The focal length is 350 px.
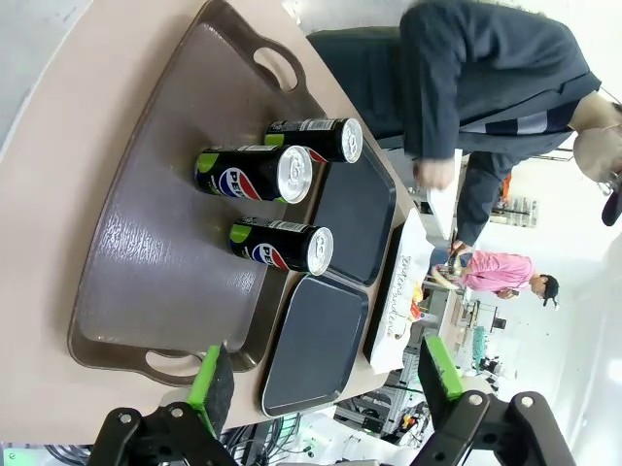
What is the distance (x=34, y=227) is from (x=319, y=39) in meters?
0.690

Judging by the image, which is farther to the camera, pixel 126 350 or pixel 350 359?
pixel 350 359

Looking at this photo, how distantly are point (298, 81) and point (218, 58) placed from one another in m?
0.128

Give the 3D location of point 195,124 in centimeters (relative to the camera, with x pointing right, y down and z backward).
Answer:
(-12.2, -12.1, -34.9)

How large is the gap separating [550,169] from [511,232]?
82.3 cm

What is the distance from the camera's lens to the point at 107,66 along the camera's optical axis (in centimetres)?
25.2

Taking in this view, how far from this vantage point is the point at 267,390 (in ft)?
1.791

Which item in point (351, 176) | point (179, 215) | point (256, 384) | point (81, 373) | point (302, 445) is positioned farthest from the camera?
point (302, 445)

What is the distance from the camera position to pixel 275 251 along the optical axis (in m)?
0.373

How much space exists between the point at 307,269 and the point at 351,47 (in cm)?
53.7

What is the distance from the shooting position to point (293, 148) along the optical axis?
0.303m

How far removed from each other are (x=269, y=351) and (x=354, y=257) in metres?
0.290

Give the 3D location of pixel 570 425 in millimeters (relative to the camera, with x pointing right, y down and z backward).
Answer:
(2667, 1935, -2532)

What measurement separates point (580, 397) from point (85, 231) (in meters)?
4.070

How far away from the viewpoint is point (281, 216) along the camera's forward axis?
1.652 feet

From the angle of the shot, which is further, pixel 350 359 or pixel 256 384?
pixel 350 359

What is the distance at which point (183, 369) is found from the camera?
1.259 ft

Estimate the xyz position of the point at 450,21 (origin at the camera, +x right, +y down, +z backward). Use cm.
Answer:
(24.4, -37.9, -50.2)

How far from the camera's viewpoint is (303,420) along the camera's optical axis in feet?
3.342

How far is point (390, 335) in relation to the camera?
905 mm

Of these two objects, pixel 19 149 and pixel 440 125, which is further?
pixel 440 125

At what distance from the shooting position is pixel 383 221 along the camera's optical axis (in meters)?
0.849

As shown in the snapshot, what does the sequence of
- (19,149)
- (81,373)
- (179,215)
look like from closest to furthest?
(19,149)
(81,373)
(179,215)
